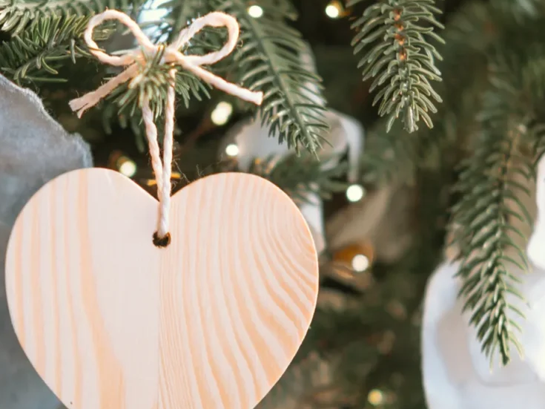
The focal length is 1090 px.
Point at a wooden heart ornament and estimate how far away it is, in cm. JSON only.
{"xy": [159, 304], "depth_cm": 27.2}
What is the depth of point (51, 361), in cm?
27.3
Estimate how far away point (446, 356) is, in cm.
32.5
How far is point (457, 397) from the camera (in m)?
0.324
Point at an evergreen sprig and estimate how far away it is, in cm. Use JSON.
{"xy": [494, 219], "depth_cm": 30.1}
